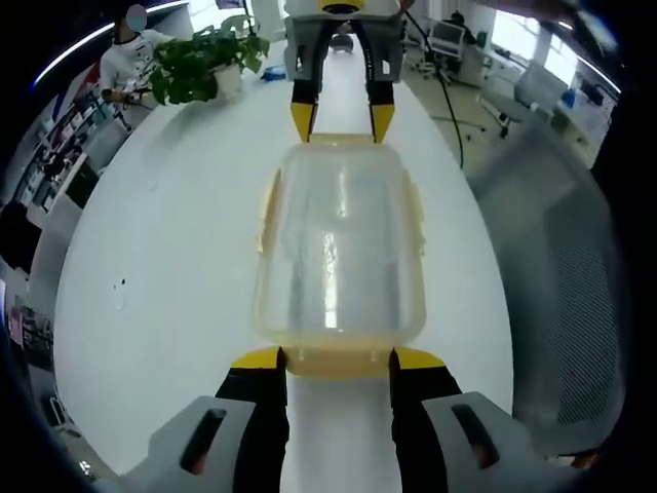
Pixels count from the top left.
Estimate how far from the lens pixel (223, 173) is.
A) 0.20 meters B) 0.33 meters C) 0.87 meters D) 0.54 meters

B

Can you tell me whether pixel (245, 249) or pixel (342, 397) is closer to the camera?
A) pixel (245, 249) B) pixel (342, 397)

B

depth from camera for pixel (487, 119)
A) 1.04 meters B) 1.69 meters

B

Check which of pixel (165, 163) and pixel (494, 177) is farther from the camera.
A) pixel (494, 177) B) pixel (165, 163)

B

